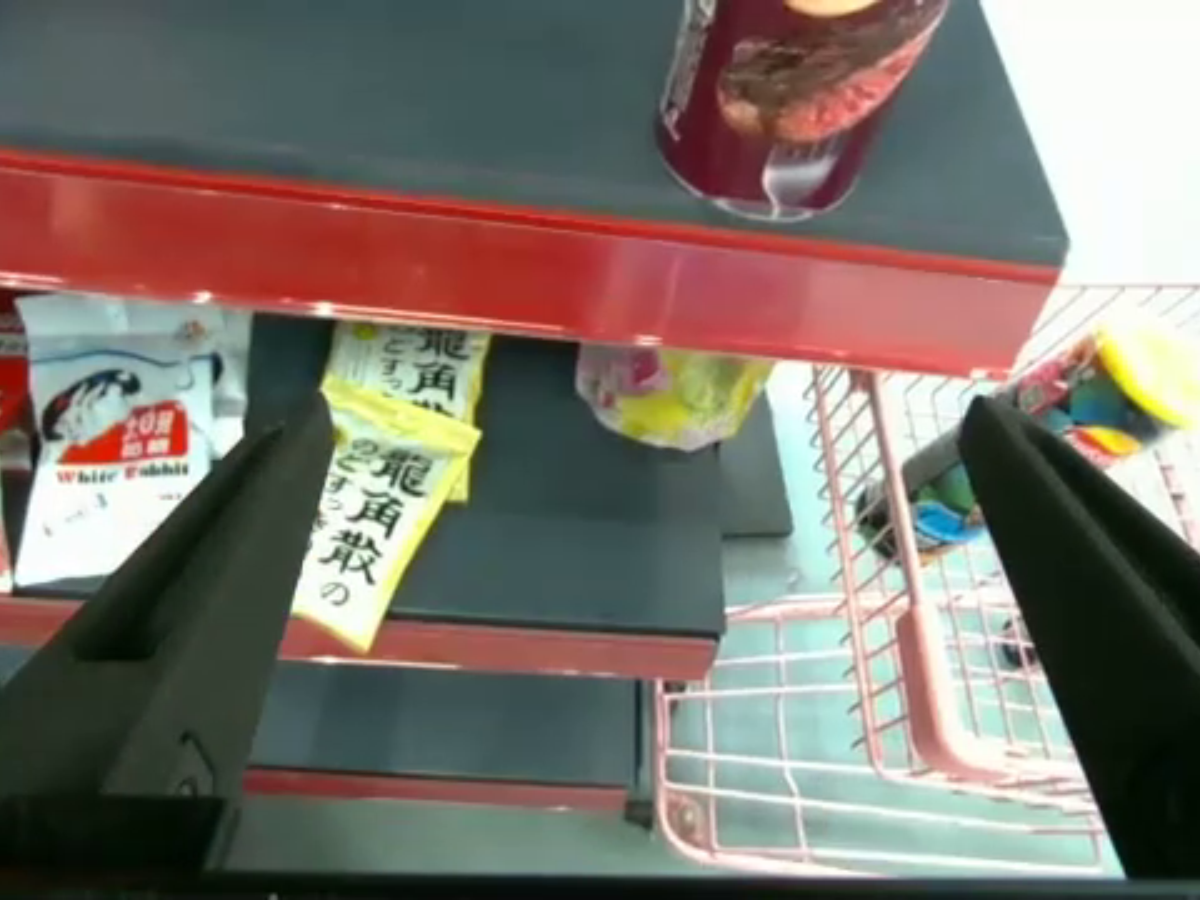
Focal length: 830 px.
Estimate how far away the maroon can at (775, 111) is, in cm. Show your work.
Real size ~ 6.3 cm
Edge pixels: (658, 111), (888, 111)
Size in pixels = 888 - 658 = 230 px
Distance = focal length * real size / size in pixels = 830 * 6.3 / 230 = 22.7 cm
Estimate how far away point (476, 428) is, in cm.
65.1
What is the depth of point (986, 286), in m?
0.26
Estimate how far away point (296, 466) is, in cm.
10.7
